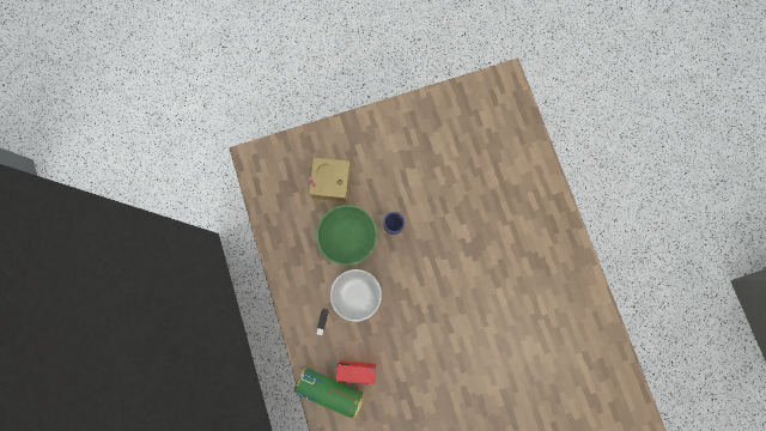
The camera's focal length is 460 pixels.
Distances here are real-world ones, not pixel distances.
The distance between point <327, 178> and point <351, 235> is 13.1 cm.
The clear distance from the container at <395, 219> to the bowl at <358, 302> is 9.5 cm.
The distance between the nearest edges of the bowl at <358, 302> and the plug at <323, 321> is 2.3 cm.
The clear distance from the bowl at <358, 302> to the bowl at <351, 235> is 1.4 cm.
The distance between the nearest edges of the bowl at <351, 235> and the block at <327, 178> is 1.7 cm.
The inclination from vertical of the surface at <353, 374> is 90 deg.
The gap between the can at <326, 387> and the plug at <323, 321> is 6.8 cm.
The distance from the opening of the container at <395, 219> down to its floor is 3.8 cm.
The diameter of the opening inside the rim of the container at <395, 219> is 3.7 cm.
